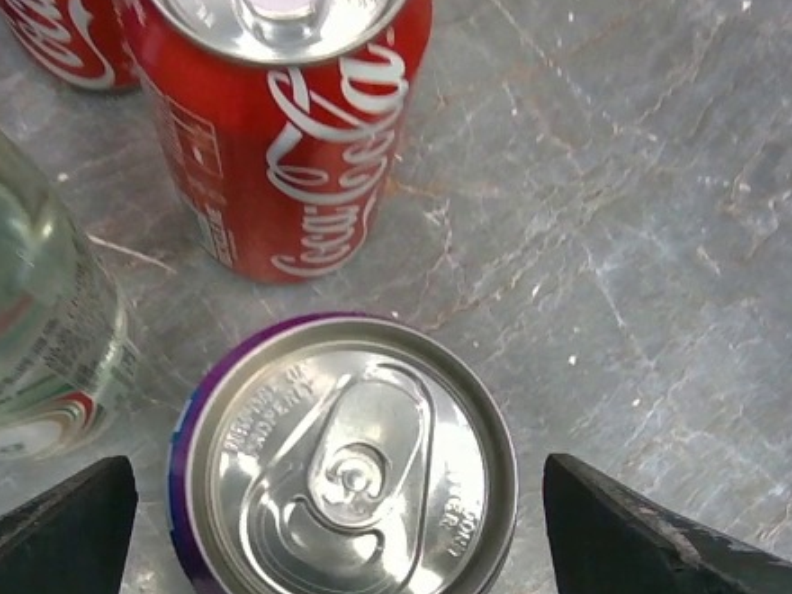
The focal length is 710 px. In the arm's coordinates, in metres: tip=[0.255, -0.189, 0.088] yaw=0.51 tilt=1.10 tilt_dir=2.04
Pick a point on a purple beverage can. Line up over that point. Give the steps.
Purple beverage can: at (342, 463)
Spot straight below the gripper: (336, 472)
Error right in the picture ≈ 0.000 m
Error up in the picture ≈ 0.000 m
Picture right, in the arm's axes = (cos(yaw), sin(yaw)) = (cos(0.51), sin(0.51)) = (0.873, 0.488)
Picture up, in the arm's axes = (-sin(yaw), cos(yaw)) = (-0.488, 0.873)
Move = error right × picture right + error up × picture up = 0.000 × (0.873, 0.488) + 0.000 × (-0.488, 0.873) = (0.000, 0.000) m
Target = tip + move = (0.255, -0.189) + (0.000, 0.000) = (0.255, -0.189) m
Distance to move = √(0.000² + 0.000²) = 0.000 m
Lined up to begin with (within 0.02 m)? 0.000 < 0.02, so yes
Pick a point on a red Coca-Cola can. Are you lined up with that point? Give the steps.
Red Coca-Cola can: at (278, 58)
Spot straight below the gripper: (336, 472)
Error right in the picture ≈ -0.014 m
Error up in the picture ≈ 0.072 m
Picture right, in the arm's axes = (cos(yaw), sin(yaw)) = (cos(0.51), sin(0.51)) = (0.873, 0.488)
Picture up, in the arm's axes = (-sin(yaw), cos(yaw)) = (-0.488, 0.873)
Move = error right × picture right + error up × picture up = -0.014 × (0.873, 0.488) + 0.072 × (-0.488, 0.873) = (-0.047, 0.056) m
Target = tip + move = (0.255, -0.189) + (-0.047, 0.056) = (0.208, -0.133) m
Distance to move = √((-0.047)² + 0.056²) = 0.073 m
Lined up (within 0.02 m)? 0.073 ≥ 0.02, so no
